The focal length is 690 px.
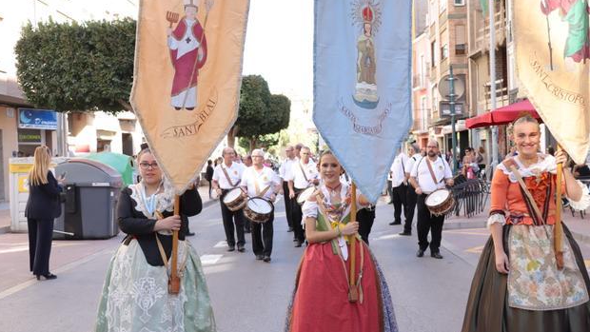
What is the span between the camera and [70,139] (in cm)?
3459

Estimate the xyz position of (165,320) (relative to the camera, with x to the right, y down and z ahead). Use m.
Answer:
(-0.82, 0.98, 4.42)

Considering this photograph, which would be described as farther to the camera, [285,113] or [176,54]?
[285,113]

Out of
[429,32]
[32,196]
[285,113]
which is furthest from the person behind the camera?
[285,113]

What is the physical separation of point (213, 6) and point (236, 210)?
283 inches

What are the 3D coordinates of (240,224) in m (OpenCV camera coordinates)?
(-0.96, 1.02, 12.17)

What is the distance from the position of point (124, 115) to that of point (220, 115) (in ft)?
128

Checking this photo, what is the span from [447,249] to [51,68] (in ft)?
55.5

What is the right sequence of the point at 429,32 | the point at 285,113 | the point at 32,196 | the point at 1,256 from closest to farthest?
the point at 32,196 < the point at 1,256 < the point at 429,32 < the point at 285,113

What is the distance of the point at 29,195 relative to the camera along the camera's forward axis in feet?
31.5

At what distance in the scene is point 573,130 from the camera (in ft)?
15.4

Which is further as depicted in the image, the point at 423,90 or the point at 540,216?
the point at 423,90

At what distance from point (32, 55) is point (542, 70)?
2241 centimetres

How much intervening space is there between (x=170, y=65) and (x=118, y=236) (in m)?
11.1

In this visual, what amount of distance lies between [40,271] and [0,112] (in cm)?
2005

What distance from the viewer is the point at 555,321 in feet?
13.9

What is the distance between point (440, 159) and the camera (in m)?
11.2

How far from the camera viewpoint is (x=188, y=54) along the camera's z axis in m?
4.70

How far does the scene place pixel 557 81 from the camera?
4776 mm

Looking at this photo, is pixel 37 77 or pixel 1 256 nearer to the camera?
pixel 1 256

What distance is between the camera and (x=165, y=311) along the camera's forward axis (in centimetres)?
443

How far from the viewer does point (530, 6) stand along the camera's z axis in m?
4.77

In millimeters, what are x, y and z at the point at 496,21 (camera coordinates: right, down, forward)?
(9732, -6996, 33017)
